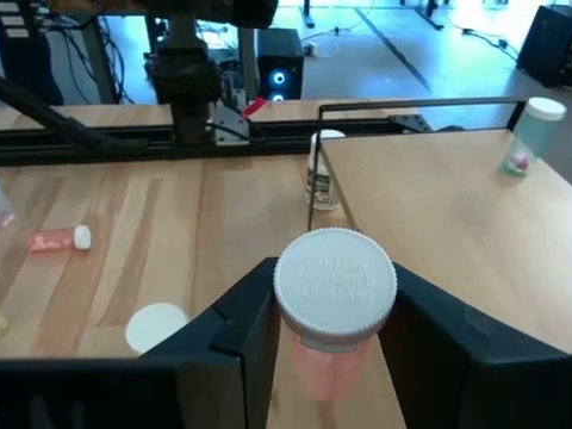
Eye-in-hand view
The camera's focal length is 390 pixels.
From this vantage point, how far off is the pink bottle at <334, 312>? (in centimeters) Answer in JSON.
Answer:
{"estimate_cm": 7.7}
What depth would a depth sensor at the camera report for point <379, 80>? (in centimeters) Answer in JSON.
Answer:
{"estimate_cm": 279.0}
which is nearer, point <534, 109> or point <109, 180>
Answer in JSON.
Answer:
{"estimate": "point <534, 109>"}
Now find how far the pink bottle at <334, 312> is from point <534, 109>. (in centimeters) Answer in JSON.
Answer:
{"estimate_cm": 29.1}
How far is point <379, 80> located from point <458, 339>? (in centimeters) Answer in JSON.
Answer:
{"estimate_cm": 298.0}
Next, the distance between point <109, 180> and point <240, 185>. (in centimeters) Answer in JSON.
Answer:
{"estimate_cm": 17.9}
